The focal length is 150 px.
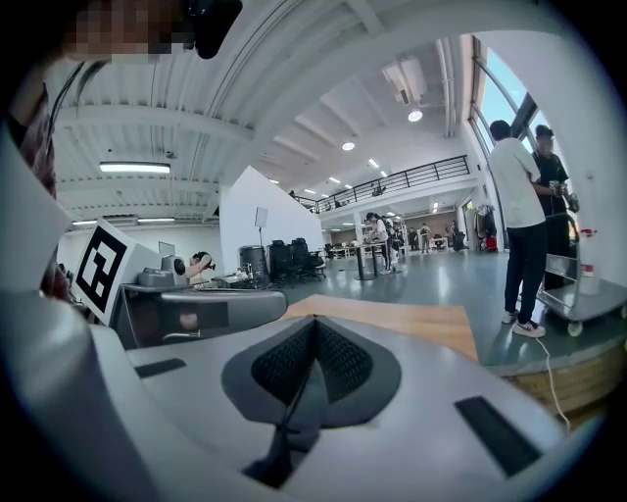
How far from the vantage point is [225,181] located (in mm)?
2592

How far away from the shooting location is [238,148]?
1944 mm

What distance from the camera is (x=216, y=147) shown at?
72.58 inches

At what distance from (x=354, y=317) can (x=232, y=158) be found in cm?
287.3

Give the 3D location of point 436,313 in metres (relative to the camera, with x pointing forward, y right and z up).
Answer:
(0.553, 0.573, -0.325)

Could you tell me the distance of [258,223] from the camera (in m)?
2.871

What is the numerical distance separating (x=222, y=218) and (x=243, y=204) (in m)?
0.663

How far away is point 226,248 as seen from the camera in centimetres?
293.4

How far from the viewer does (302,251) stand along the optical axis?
4057 millimetres

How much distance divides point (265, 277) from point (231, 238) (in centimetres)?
178.6

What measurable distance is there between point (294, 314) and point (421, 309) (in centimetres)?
73.4

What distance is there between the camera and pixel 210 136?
159.4 centimetres

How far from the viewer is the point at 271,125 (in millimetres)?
1452

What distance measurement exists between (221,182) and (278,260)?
2245mm

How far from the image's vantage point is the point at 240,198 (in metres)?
3.279

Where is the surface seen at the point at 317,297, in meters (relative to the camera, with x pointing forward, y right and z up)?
(1.132, 0.013, -0.416)

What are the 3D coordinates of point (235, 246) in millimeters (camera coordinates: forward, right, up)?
(3103, -1824, -33)
